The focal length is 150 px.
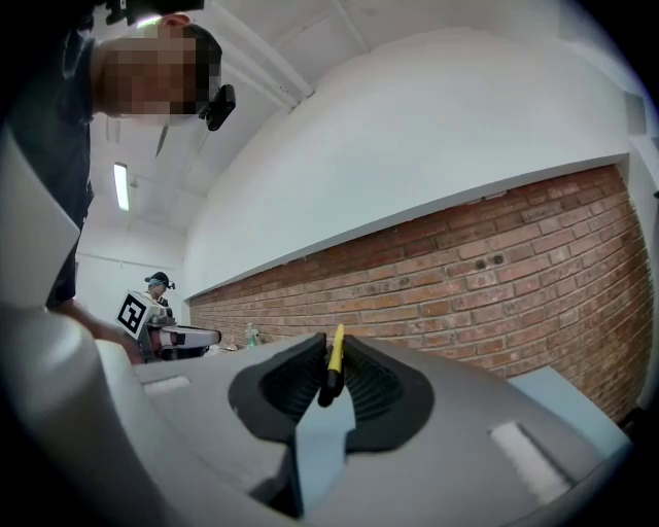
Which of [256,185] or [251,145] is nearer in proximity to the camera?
[256,185]

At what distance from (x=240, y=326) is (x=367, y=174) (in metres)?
1.436

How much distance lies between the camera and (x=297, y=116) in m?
0.946

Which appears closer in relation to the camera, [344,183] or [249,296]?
[344,183]

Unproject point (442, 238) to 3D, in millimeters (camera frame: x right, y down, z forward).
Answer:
(402, -82, 498)

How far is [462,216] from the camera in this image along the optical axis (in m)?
0.461

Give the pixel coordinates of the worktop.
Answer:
(561,396)

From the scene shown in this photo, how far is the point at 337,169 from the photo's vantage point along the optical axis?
632 mm

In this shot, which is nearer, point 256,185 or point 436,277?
point 436,277

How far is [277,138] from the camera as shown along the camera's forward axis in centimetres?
103.2

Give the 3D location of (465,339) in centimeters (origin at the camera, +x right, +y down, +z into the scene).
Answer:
(45.7, 26.8, 40.2)

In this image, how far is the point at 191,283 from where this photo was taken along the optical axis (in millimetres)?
2042

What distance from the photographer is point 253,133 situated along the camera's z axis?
1406mm

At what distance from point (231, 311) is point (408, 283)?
1.515 m

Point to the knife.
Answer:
[332,363]

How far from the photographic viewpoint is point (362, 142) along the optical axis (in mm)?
577

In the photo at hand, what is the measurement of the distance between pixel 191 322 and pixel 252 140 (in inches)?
137.84

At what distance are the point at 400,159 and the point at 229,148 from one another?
83.54 inches

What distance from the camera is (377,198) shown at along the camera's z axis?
514 mm
